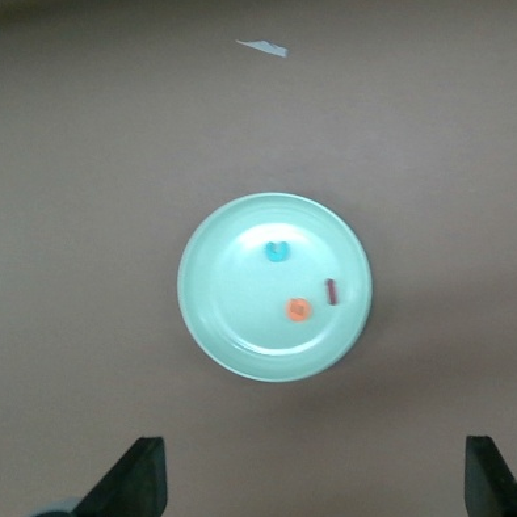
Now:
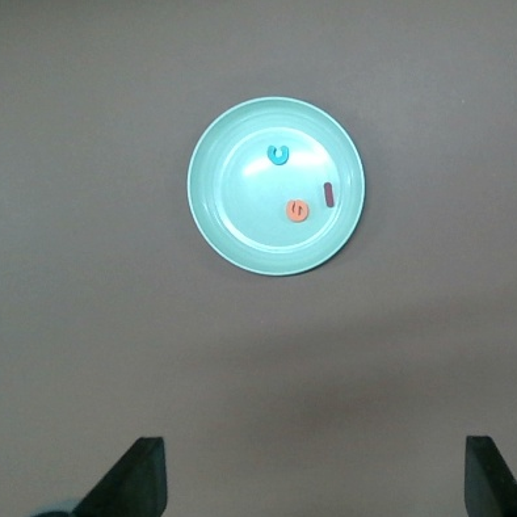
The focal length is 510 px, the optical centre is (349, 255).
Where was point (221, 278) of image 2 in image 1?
[215, 383]
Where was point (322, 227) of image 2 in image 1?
[325, 327]
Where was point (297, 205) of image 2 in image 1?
[297, 303]
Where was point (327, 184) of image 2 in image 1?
[329, 280]
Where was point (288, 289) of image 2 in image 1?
[288, 393]
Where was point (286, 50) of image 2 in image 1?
[284, 140]
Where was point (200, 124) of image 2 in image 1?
[192, 218]
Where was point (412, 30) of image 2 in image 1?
[417, 117]
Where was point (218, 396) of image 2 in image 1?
[213, 511]
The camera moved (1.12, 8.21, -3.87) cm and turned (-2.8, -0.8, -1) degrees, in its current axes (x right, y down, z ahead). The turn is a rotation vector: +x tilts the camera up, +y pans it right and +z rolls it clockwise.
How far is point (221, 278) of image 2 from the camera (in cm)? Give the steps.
Match in image 1: (215, 383)
Lens distortion: small
With the camera's turn undone = (215, 383) rotated by (2.8, 0.8, 1) degrees = (222, 354)
Disparity in y = 354 − 278 = 76 px
Pixels from centre = 354 − 255 = 99 px
Depth = (focal length × move down − pixels from centre × move ahead) ÷ disparity = (510 × 8.21 − 99 × (-3.87)) ÷ 76 = (4187.1 − (-383.13)) ÷ 76 = 4570.23 ÷ 76 = 60.1 cm
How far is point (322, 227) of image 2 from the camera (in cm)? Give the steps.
Match in image 1: (325, 327)
Lens distortion: small
With the camera's turn undone = (325, 327) rotated by (2.8, 0.8, 1) degrees = (331, 301)
Disparity in y = 301 − 227 = 74 px
Pixels from centre = 301 − 255 = 46 px
Depth = (focal length × move down − pixels from centre × move ahead) ÷ disparity = (510 × 8.21 − 46 × (-3.87)) ÷ 74 = (4187.1 − (-178.02)) ÷ 74 = 4365.12 ÷ 74 = 59.0 cm
